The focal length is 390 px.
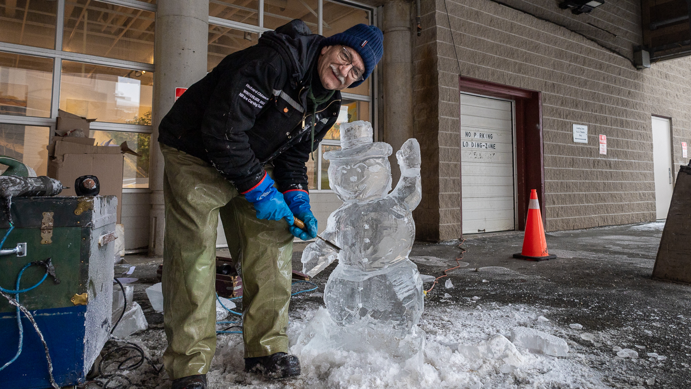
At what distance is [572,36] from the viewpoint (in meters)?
7.57

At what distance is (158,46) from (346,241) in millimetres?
3985

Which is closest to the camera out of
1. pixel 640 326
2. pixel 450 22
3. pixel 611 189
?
pixel 640 326

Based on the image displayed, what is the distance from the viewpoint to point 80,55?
457 centimetres

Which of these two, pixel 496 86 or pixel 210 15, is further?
pixel 496 86

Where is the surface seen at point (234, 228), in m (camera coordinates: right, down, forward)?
(-0.56, 0.17, 1.98)

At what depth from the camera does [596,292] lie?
307 centimetres

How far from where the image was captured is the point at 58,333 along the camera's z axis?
4.68 ft

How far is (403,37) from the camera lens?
20.1 feet

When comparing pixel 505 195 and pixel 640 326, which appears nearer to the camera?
pixel 640 326

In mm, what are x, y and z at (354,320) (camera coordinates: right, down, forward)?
(45, 635, 1991)

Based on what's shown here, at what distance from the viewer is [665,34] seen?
29.0 ft

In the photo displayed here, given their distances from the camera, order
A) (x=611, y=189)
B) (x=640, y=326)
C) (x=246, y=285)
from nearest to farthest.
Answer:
1. (x=246, y=285)
2. (x=640, y=326)
3. (x=611, y=189)

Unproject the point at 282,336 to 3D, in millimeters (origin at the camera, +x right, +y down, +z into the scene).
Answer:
(-291, 656, 1815)

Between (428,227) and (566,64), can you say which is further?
(566,64)

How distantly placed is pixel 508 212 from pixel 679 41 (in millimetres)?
5932

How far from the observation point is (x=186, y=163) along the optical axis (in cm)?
171

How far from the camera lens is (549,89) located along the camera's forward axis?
7.18 metres

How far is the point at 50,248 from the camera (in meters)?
1.41

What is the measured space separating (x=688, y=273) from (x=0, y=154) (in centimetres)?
677

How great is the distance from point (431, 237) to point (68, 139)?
186 inches

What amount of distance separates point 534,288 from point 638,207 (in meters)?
7.67

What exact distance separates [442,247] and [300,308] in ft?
10.5
